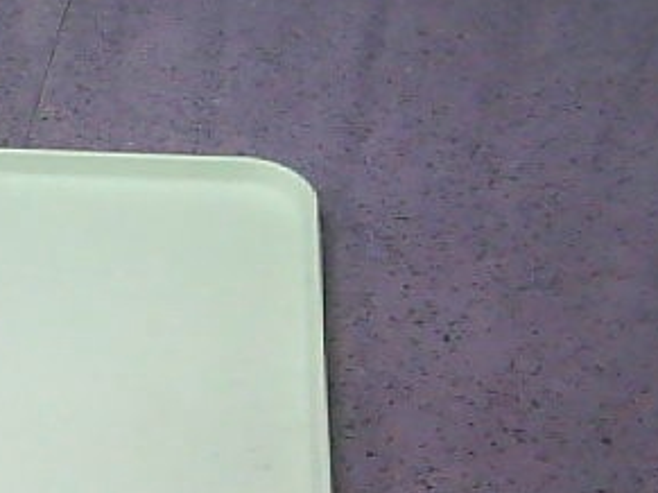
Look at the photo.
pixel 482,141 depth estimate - 554 millimetres
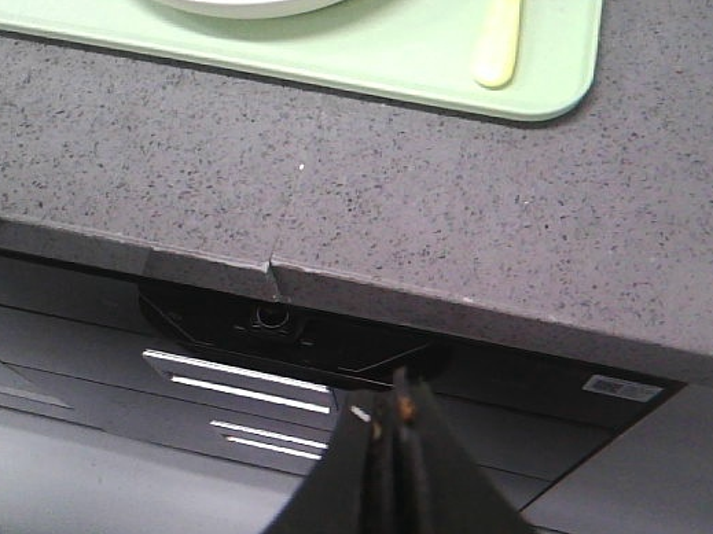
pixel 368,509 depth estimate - 79 millimetres
